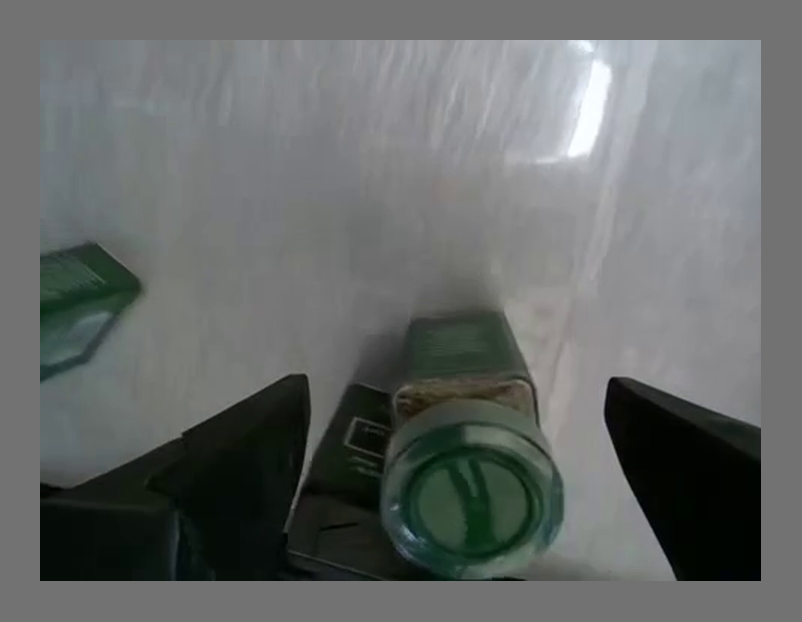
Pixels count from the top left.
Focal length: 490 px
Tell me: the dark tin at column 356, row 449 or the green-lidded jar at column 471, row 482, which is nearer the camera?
green-lidded jar

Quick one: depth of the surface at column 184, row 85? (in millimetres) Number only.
196

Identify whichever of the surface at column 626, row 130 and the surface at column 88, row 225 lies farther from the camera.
surface at column 88, row 225

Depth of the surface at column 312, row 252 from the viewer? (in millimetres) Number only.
209

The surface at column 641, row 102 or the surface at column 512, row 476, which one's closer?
surface at column 512, row 476

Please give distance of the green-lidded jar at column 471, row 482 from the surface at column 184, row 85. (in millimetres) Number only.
186

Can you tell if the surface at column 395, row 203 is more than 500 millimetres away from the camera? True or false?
False

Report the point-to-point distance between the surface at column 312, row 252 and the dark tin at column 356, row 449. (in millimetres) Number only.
85

